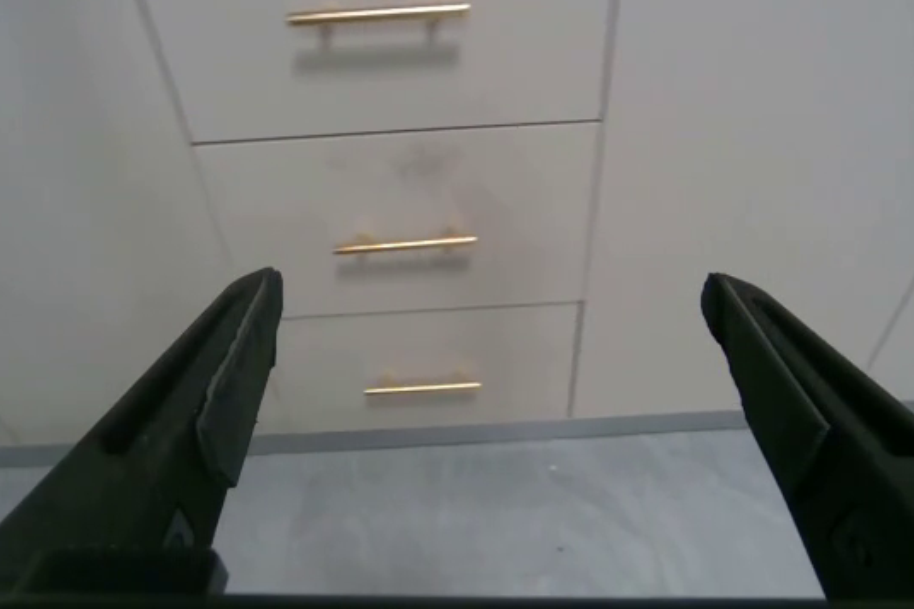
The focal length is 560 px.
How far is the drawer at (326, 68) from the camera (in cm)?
53.3
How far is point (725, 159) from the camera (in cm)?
60.4
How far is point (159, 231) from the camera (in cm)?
63.8
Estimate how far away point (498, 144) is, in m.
0.58
